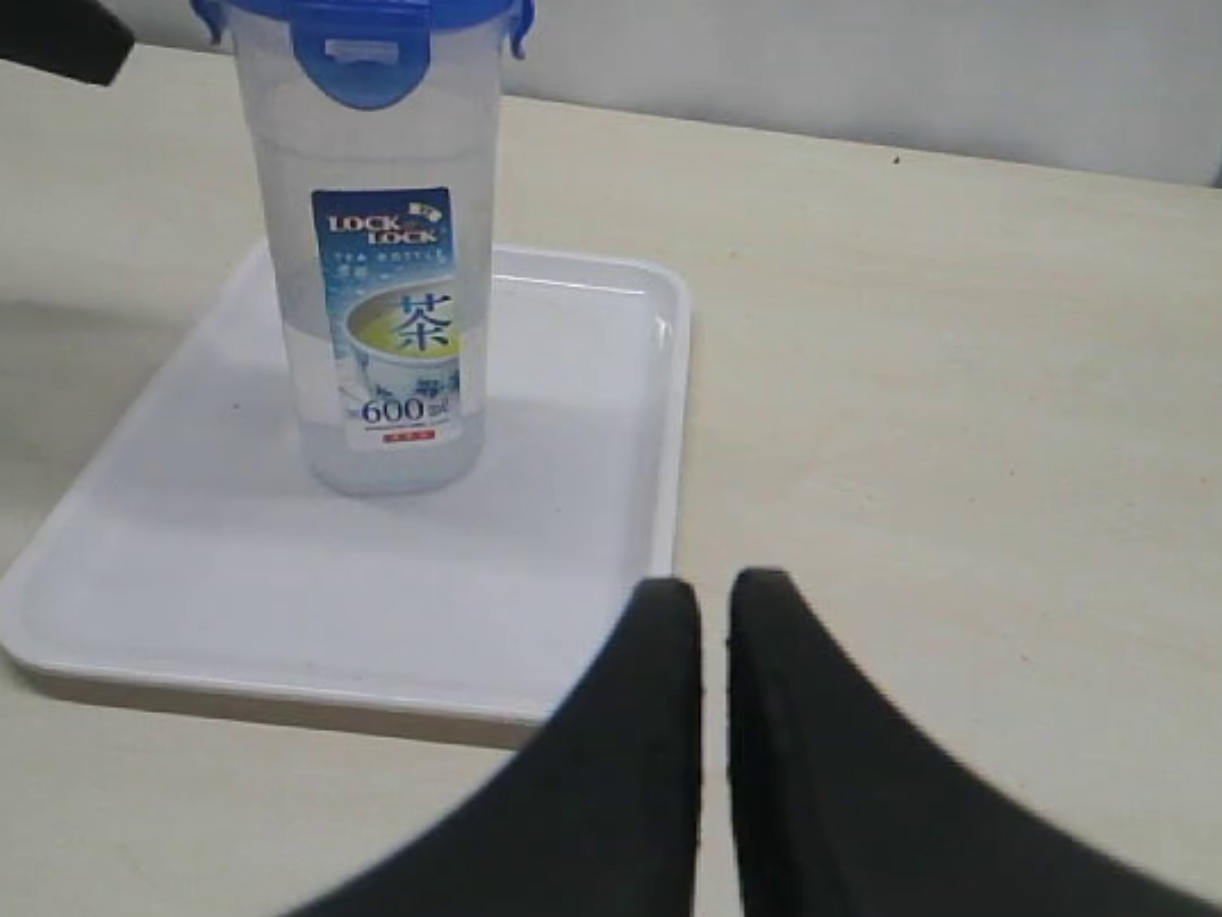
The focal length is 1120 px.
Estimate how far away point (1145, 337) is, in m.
0.55
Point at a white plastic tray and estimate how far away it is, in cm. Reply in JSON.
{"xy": [194, 565], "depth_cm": 35.8}
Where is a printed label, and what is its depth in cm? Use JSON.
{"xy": [385, 244], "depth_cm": 31.7}
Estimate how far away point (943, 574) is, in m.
0.39
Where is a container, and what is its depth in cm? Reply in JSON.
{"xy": [369, 19], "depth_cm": 26.8}
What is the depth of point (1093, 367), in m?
0.52
